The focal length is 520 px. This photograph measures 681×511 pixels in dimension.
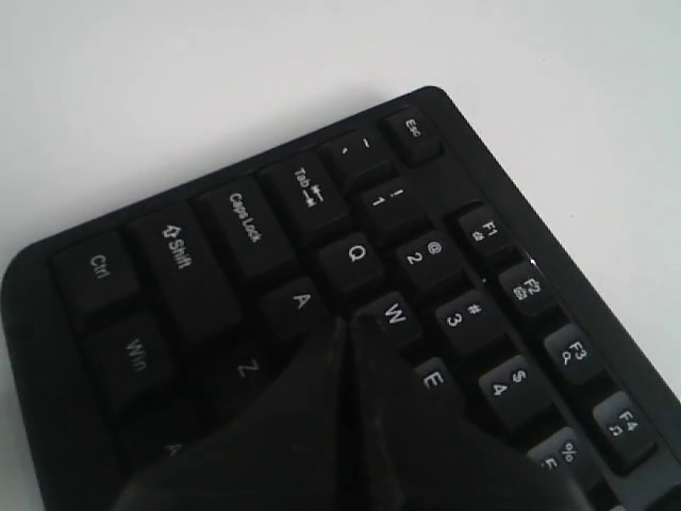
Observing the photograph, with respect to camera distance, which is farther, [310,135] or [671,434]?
[310,135]

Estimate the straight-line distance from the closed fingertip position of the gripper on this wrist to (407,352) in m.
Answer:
0.019

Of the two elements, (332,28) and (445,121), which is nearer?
(445,121)

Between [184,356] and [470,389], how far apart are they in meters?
0.069

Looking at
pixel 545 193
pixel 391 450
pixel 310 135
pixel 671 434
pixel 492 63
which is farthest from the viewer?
pixel 492 63

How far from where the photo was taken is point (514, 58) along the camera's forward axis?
206 millimetres

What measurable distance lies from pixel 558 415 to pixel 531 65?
0.136m

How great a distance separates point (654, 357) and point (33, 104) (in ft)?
0.689

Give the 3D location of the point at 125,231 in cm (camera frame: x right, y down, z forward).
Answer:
(-5.6, -0.1, 13.8)

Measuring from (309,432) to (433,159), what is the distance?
0.105m

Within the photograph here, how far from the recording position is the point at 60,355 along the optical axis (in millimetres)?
125

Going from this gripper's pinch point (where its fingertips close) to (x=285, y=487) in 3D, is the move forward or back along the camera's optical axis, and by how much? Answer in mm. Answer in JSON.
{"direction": "back", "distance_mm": 68}

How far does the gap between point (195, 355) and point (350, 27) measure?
0.138 meters

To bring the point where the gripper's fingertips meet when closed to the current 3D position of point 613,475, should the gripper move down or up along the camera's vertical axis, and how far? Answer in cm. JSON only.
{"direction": "down", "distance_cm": 2.2}

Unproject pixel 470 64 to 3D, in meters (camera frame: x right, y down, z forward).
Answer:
(0.050, -0.065, 0.202)

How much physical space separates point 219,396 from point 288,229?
4.6cm

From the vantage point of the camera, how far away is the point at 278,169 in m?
0.148

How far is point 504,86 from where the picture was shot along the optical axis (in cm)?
19.9

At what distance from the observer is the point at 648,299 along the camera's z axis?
170 mm

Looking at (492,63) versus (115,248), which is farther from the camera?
(492,63)

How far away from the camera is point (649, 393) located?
0.132 m

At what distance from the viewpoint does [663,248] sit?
178 millimetres

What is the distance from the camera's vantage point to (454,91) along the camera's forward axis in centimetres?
19.5

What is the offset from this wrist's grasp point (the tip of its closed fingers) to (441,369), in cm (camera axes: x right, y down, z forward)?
(2.3, -0.1, 0.8)

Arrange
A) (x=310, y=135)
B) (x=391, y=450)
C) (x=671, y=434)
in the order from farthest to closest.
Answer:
(x=310, y=135), (x=671, y=434), (x=391, y=450)

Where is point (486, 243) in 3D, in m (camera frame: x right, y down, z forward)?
(0.040, 0.002, 0.144)

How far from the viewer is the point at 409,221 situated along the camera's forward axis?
145mm
